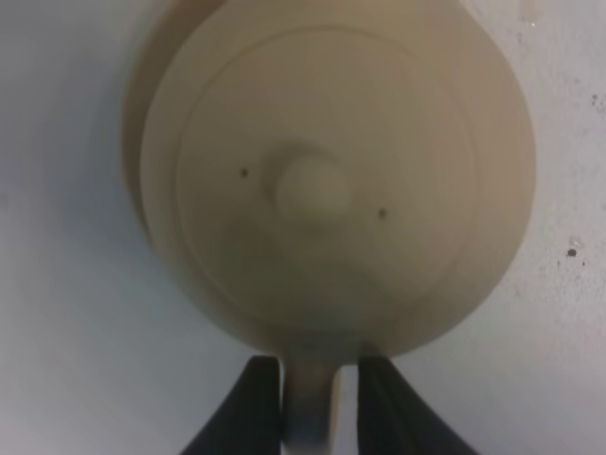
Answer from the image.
Find the distance between the surface at (x=99, y=122) and the camera. [m] Just the number. 0.179
Find the distance between the surface at (x=168, y=408) and the camera. [m] Just the number. 0.202
Find the distance between the surface at (x=26, y=60) and the camera. [m] Just the number. 0.176
Find the distance between the surface at (x=586, y=421) and the camera. [m] Just the number. 0.190
